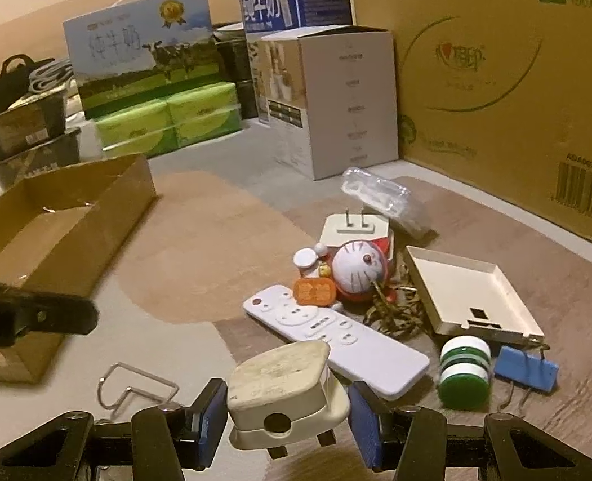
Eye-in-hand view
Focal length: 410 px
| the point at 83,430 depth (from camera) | 7.4 centimeters |
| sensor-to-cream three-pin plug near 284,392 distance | 12.0 centimeters |
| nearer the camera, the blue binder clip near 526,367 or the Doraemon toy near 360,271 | the blue binder clip |
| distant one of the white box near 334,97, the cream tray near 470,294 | the white box |
